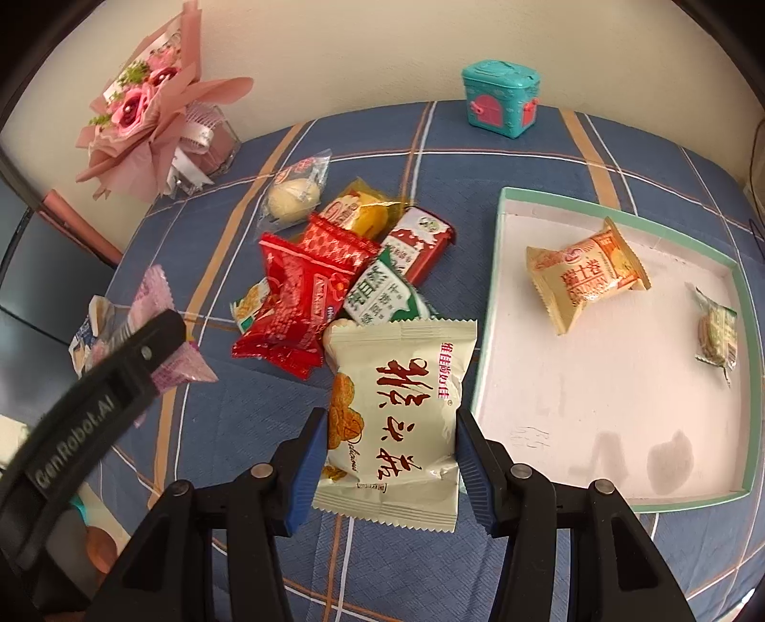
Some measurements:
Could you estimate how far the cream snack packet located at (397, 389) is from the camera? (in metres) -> Around 0.109 m.
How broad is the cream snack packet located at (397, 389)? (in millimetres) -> Around 48 mm.
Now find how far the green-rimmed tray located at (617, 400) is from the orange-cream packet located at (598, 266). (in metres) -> Around 0.094 m.
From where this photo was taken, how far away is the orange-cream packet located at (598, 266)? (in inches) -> Around 6.1 in.
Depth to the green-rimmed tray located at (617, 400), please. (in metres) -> Around 0.157 m.
